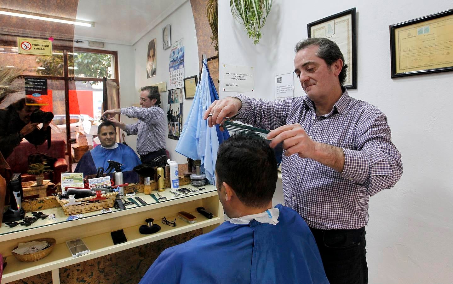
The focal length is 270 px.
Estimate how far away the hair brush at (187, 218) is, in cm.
229.5
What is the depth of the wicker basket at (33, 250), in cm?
165.8
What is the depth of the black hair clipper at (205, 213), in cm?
243.2
